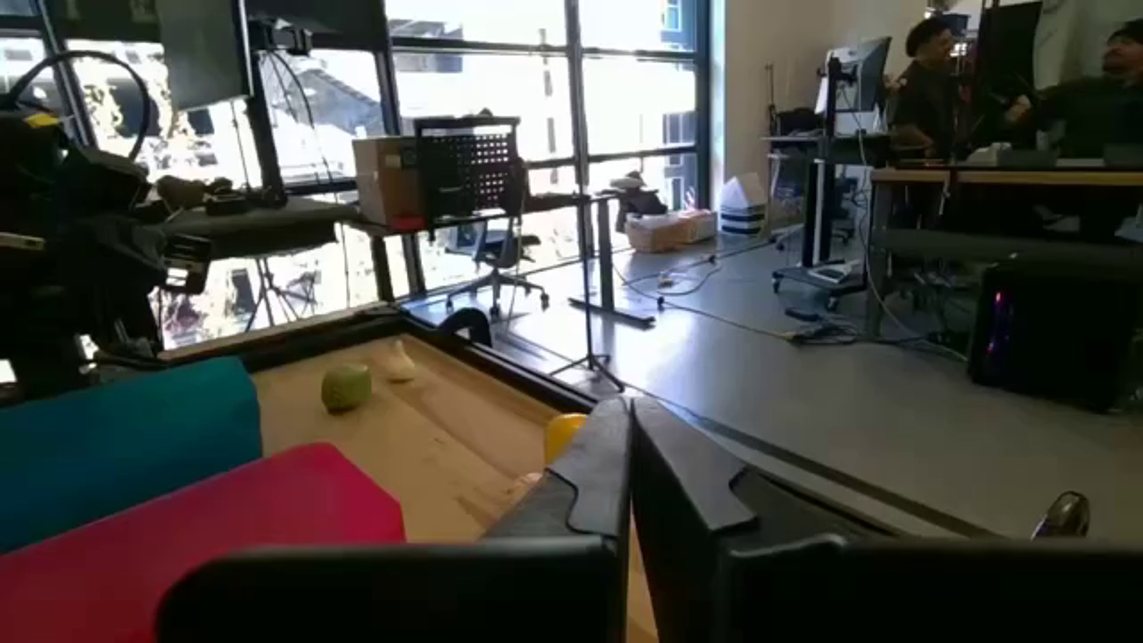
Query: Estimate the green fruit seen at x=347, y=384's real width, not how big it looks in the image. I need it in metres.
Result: Approximately 0.045 m
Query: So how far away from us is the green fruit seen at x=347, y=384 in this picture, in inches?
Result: Approximately 22.2 in
